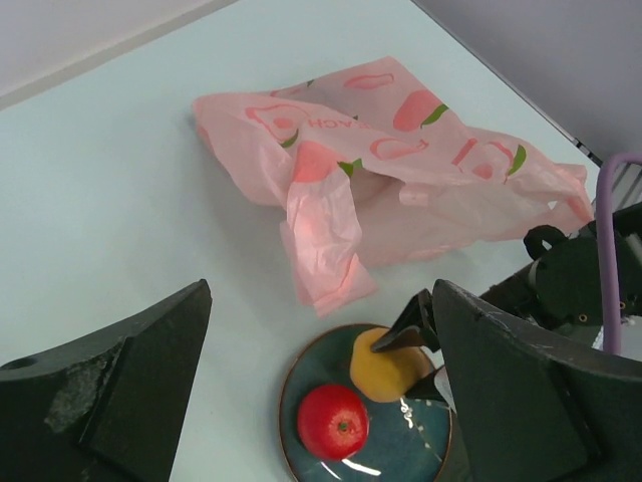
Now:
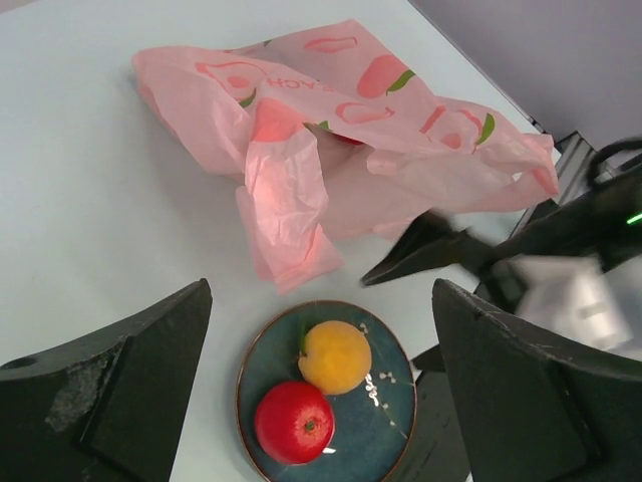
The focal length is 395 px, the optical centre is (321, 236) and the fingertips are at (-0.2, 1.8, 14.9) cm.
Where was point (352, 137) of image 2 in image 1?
[384, 172]
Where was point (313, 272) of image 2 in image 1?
[349, 297]
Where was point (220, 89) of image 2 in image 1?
[266, 134]
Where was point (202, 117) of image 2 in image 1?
[250, 159]
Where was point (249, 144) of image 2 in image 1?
[290, 184]
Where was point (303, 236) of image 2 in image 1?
[338, 265]
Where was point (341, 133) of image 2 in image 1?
[374, 169]
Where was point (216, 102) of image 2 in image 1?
[262, 147]
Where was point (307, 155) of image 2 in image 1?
[341, 193]
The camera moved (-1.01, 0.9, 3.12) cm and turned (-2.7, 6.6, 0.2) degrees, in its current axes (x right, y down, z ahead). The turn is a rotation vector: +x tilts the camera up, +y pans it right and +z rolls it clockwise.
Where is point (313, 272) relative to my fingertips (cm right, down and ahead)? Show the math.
Same point in image 1: (349, 297)
Lens distortion: small
Without the rotation = (349, 297) rotated by (2.7, -6.6, -0.2) degrees = (304, 278)
Disparity in x = 304 - 313 = -9 px, too small to triangulate
Depth: about 30.3 cm
Right of the camera = (x - centre x) * depth / focal length = (313 - 321) * 30.3 / 395 = -0.6 cm
Down from the camera = (y - centre y) * depth / focal length = (272 - 236) * 30.3 / 395 = 2.8 cm
From the fingertips = (right, down, depth) - fingertips = (-0.6, 2.8, 30.3) - (-0.2, 1.8, 14.9) = (-0.4, 1.0, 15.4) cm
Between the fingers? no
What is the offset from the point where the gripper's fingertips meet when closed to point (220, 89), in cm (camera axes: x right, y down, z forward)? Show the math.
Same point in image 1: (266, 134)
Lens distortion: small
Without the rotation = (266, 134) rotated by (2.7, -6.6, -0.2) degrees = (217, 111)
Disparity in y = 111 - 89 = 22 px
Pixels from centre = 111 - 236 = -125 px
Depth = (focal length * move down - pixels from centre * move ahead) / disparity = (395 * 0.9 - (-125) * 3.12) / 22 = (355.5 - (-390)) / 22 = 745.5 / 22 = 33.9 cm
Right of the camera = (x - centre x) * depth / focal length = (220 - 321) * 33.9 / 395 = -8.7 cm
Down from the camera = (y - centre y) * depth / focal length = (89 - 236) * 33.9 / 395 = -12.6 cm
From the fingertips = (right, down, depth) - fingertips = (-8.7, -12.6, 33.9) - (-0.2, 1.8, 14.9) = (-8.5, -14.4, 19.0) cm
Between the fingers? no
